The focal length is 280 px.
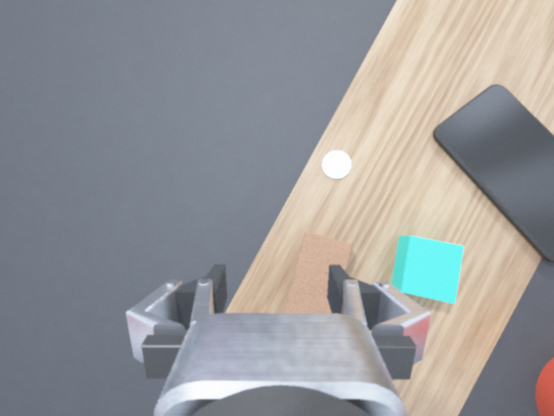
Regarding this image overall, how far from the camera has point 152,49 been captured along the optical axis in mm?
288

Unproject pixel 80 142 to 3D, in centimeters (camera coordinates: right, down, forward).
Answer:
(-20.7, -6.9, 28.8)

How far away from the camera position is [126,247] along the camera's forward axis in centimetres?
27.0

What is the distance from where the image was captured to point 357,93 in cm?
25.4

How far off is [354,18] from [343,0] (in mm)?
22

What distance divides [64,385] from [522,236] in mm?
433

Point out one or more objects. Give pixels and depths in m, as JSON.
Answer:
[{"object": "phone", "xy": [529, 174], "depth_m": 0.221}, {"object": "coin", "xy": [336, 164], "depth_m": 0.248}, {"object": "block", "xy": [427, 268], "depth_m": 0.205}, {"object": "box", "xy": [315, 273], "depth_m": 0.218}]

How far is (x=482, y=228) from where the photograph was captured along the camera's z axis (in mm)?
229

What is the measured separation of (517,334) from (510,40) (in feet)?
0.806

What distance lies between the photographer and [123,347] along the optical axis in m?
0.260

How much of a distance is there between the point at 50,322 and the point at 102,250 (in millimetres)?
90

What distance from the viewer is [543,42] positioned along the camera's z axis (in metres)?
0.238

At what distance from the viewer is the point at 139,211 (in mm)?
272

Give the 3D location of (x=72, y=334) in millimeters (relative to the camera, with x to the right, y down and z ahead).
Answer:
(-202, 124, 268)

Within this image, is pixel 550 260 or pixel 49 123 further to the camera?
pixel 49 123

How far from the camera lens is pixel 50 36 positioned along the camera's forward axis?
30.6cm
